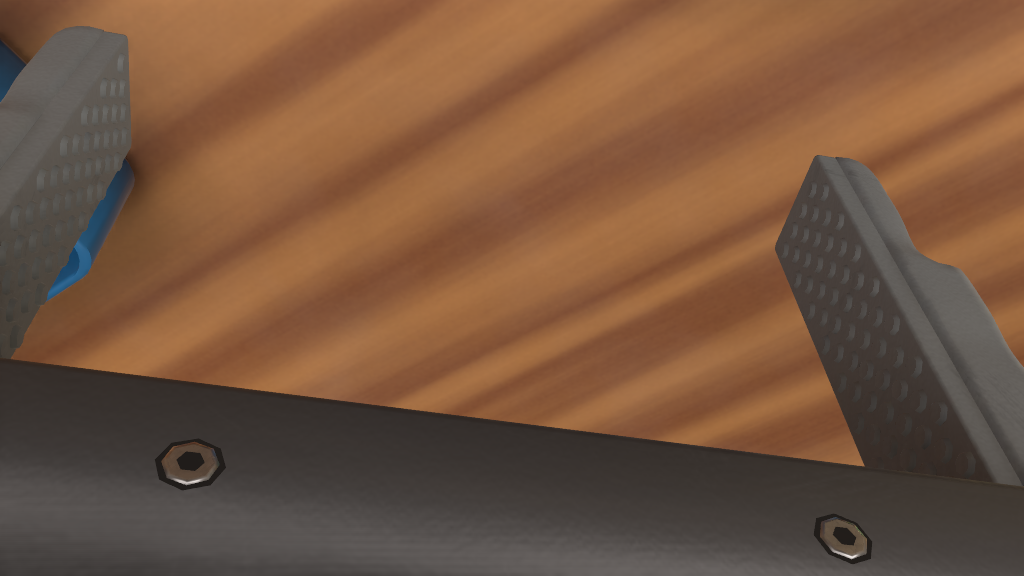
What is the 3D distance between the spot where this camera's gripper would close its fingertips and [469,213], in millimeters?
171

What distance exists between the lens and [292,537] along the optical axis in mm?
68

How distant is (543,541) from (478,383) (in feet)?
1.022

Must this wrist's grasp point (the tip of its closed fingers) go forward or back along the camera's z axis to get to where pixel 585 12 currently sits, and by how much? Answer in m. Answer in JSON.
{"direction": "forward", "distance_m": 0.128}

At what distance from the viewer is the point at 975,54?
0.302 meters

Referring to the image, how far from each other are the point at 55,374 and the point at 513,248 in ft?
0.889

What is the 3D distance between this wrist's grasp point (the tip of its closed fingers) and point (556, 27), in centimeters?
14.3

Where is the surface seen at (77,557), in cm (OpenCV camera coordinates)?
(-2.8, 1.7, 6.3)

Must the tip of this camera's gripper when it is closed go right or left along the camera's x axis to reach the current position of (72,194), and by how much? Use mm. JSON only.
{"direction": "left", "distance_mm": 53}

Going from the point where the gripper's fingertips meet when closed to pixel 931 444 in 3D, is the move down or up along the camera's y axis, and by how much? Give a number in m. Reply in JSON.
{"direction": "down", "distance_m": 0.042}

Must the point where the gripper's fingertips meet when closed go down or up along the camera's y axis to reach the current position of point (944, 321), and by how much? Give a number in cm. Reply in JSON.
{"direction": "down", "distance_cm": 2.7}

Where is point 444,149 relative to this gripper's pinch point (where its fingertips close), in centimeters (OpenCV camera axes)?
(-1.6, -2.2, 15.5)

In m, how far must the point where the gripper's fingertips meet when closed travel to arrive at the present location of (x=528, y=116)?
0.152

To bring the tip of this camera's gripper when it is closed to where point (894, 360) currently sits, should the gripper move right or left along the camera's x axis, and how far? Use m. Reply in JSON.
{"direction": "right", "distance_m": 0.056}

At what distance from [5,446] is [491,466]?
3.5cm

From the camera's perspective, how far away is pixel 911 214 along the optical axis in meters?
0.338

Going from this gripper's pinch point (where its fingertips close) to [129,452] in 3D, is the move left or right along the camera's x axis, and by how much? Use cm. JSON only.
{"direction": "left", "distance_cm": 2.2}

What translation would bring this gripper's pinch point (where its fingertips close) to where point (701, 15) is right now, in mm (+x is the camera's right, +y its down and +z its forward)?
(62, -58, 129)

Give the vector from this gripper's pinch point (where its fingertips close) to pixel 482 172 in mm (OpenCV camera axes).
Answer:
(-4, -15, 161)

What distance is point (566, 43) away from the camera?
0.297m
